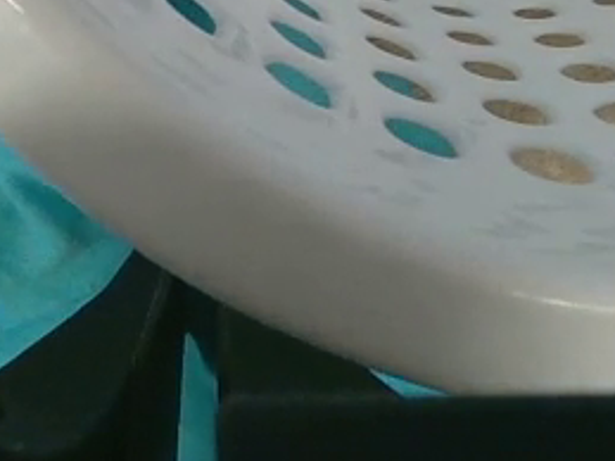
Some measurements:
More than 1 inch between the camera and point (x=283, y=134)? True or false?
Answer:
True
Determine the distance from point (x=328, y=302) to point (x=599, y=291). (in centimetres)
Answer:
1.9 centimetres
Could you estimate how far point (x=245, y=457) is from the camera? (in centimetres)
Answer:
3.7 centimetres
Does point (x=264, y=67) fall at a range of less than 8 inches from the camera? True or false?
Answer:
True
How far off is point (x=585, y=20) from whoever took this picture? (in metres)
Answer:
0.120 metres
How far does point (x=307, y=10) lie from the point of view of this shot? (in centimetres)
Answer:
10.1 centimetres
